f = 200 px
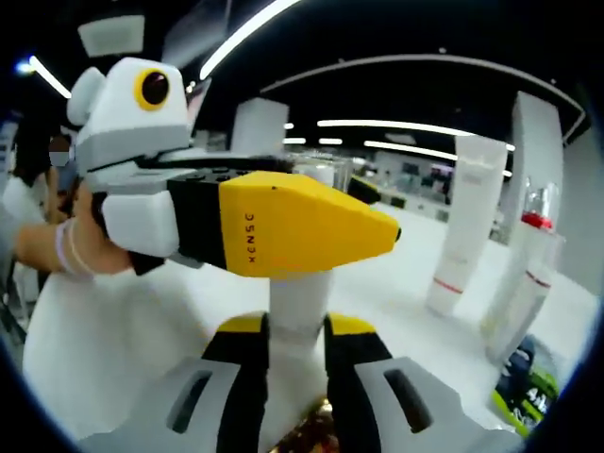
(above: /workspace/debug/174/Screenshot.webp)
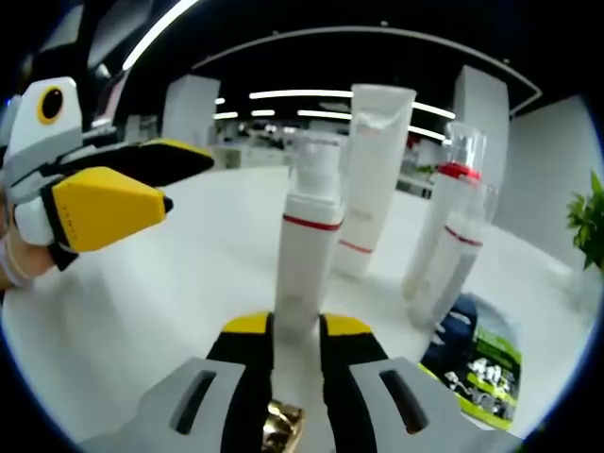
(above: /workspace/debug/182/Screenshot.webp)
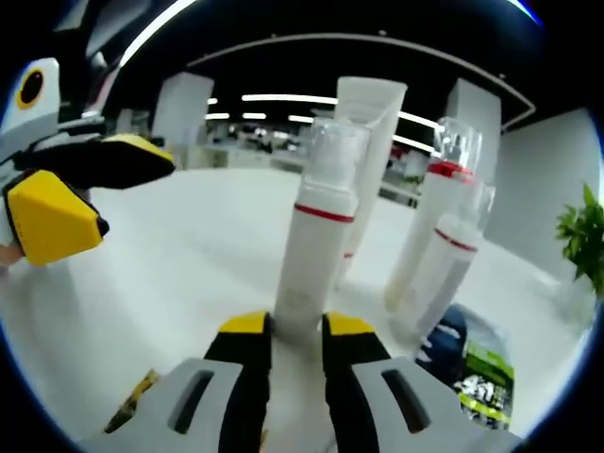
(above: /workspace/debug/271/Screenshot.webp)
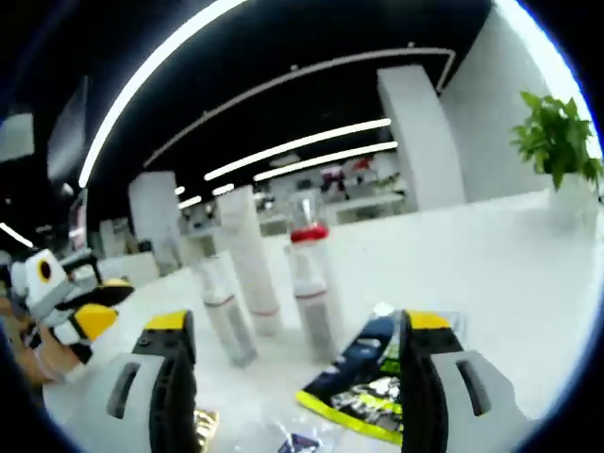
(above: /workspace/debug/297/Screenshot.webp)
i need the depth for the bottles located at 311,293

153 millimeters from the camera.

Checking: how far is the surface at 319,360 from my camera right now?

Roughly 165 millimeters.

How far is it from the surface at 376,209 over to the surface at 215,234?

That's roughly 2823 millimeters.

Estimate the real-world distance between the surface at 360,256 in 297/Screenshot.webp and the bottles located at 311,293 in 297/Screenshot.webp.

Around 336 millimeters.

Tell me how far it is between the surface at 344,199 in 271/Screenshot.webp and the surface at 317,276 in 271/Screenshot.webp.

Estimated: 39 millimeters.

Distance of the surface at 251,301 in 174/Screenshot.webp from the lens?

The camera is 168 millimeters from the surface at 251,301 in 174/Screenshot.webp.

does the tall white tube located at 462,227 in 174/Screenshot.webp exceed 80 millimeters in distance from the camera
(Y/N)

Y.

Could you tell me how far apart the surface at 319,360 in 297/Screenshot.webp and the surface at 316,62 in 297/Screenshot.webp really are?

Somewhere around 2891 millimeters.

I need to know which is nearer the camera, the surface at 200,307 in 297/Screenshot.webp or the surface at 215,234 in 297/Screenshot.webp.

The closer one is the surface at 200,307 in 297/Screenshot.webp.

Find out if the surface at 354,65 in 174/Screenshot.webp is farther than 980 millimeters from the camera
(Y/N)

Y.

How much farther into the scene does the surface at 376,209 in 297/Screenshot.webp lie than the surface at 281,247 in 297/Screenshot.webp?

Approximately 2726 millimeters.

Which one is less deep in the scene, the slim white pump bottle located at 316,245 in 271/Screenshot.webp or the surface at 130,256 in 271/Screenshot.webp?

The slim white pump bottle located at 316,245 in 271/Screenshot.webp is the nearer one.

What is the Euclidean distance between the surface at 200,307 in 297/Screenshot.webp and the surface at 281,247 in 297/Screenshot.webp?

451 millimeters or so.

